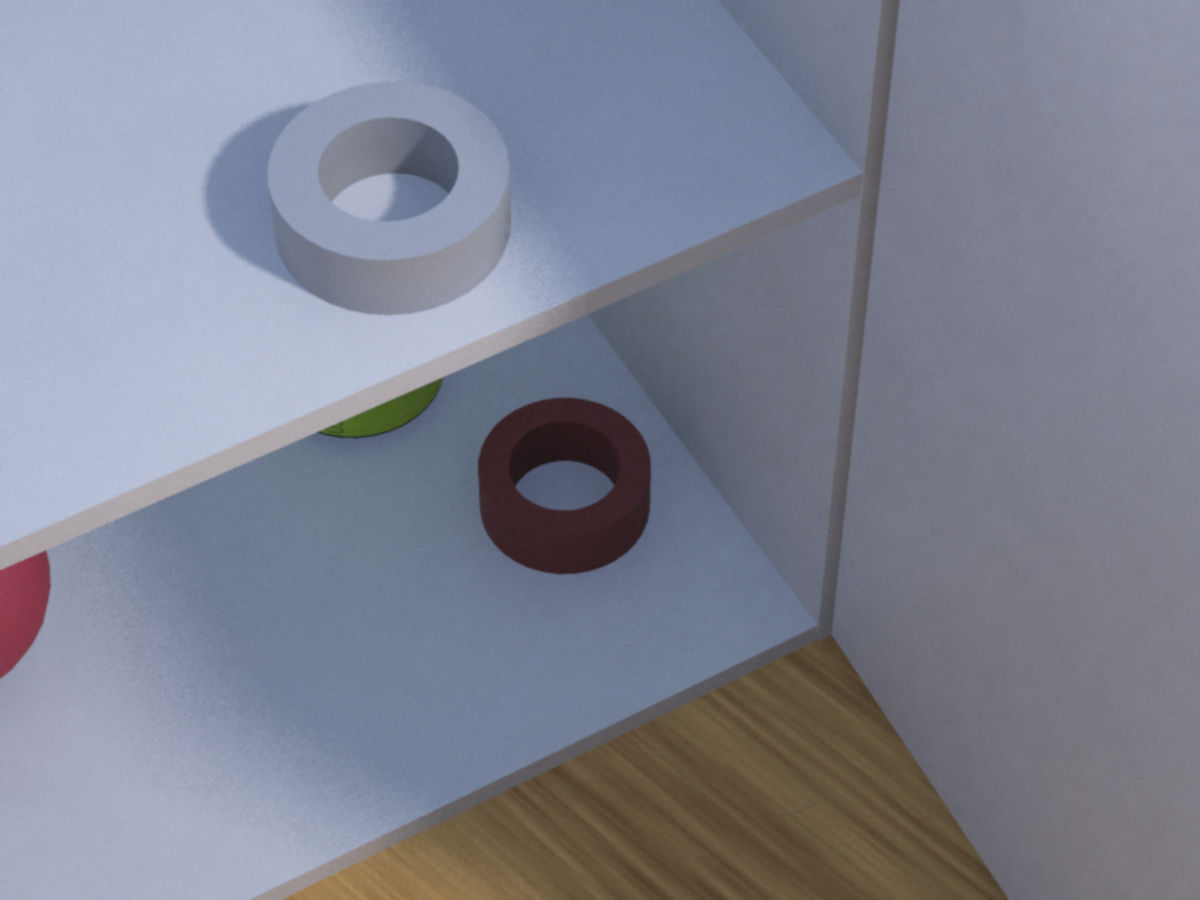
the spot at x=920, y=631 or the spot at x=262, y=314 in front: The spot at x=262, y=314.
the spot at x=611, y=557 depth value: 89.5 centimeters.
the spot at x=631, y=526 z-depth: 89.2 centimeters.
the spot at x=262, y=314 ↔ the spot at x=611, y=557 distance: 21.2 centimeters.
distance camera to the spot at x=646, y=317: 90.8 centimeters.
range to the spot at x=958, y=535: 77.4 centimeters.
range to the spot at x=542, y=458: 91.6 centimeters.
